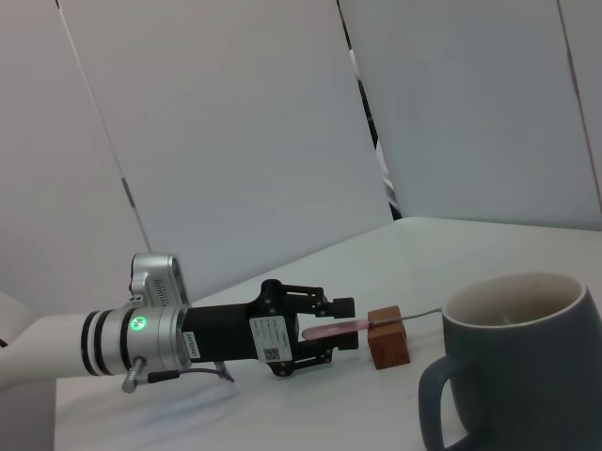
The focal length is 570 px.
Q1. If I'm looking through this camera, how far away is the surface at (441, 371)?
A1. 31.2 centimetres.

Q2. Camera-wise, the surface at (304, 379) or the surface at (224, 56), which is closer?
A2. The surface at (304, 379).

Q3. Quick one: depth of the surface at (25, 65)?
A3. 79.8 centimetres.

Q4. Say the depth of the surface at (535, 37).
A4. 63.8 centimetres.

